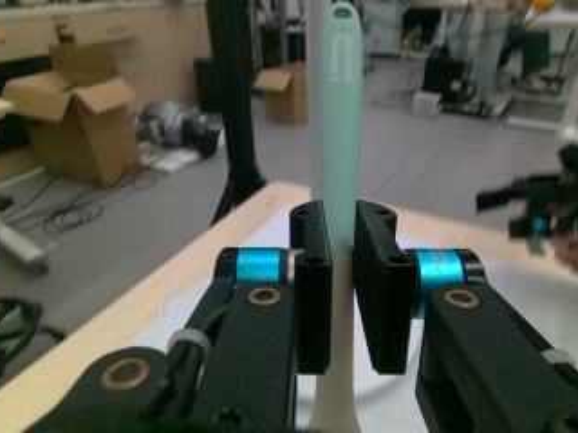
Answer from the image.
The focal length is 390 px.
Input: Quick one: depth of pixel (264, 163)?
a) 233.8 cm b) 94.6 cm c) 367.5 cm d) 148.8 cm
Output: a)
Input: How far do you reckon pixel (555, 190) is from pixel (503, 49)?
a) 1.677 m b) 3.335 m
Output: b)
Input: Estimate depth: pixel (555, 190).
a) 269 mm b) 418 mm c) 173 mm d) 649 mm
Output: b)
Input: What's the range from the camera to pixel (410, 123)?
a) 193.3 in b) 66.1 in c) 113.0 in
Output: c)
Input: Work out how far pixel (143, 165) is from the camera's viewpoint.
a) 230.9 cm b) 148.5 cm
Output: a)
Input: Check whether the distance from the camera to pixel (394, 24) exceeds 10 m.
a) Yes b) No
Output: b)
